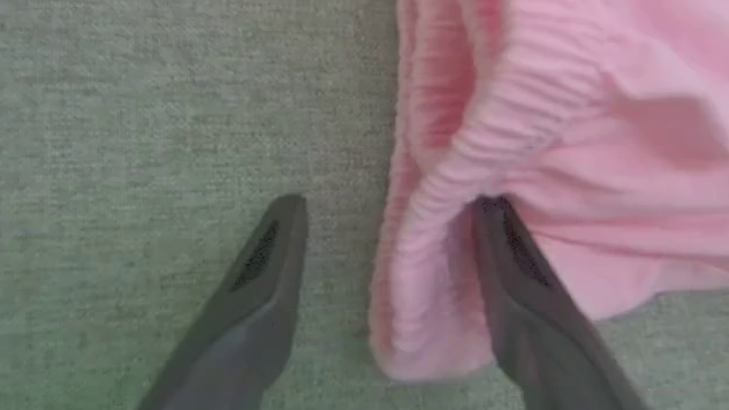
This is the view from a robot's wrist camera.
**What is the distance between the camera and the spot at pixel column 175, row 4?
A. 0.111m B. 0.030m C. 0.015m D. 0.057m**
A. 0.111m

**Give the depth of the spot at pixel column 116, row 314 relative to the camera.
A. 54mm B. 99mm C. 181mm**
B. 99mm

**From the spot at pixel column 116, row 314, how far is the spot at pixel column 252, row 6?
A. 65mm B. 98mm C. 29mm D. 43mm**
A. 65mm

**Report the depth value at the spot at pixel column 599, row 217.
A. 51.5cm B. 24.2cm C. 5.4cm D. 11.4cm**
D. 11.4cm

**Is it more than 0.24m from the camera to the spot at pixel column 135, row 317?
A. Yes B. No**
B. No

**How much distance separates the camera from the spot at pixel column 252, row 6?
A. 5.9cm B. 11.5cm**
B. 11.5cm

